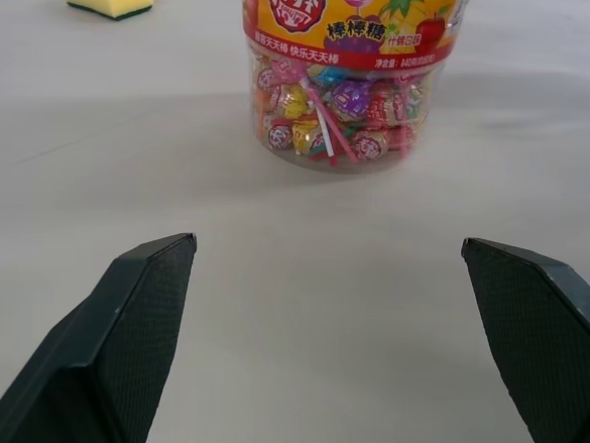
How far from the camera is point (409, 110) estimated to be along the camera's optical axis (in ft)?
0.747

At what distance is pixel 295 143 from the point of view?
0.845ft

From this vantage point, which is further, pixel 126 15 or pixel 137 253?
pixel 126 15

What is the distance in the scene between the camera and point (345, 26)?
0.191 m

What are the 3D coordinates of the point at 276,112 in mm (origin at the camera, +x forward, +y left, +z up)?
(250, 11, 68)

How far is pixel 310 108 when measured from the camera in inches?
9.26

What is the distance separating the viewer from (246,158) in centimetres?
28.6

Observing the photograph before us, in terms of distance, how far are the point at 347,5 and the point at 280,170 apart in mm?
119

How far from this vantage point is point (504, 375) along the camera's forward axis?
81 mm

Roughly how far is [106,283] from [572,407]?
0.079 m

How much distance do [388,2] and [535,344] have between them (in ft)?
0.546

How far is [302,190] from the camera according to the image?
0.867 feet

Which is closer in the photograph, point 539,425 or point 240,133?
point 539,425

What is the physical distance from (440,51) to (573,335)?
188mm

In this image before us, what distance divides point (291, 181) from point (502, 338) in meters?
0.201

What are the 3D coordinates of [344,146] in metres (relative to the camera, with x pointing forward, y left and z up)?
(0.245, -0.030, 0.046)

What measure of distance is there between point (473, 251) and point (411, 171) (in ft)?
0.634

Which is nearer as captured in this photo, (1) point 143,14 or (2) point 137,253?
(2) point 137,253

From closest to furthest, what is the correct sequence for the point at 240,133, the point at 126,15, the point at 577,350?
the point at 577,350
the point at 240,133
the point at 126,15

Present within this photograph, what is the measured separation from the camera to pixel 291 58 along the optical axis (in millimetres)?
213

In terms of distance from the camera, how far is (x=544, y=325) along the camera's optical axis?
6.9 cm

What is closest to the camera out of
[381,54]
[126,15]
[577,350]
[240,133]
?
[577,350]

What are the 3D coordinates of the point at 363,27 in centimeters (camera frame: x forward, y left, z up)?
(19.0, -3.3, 9.3)
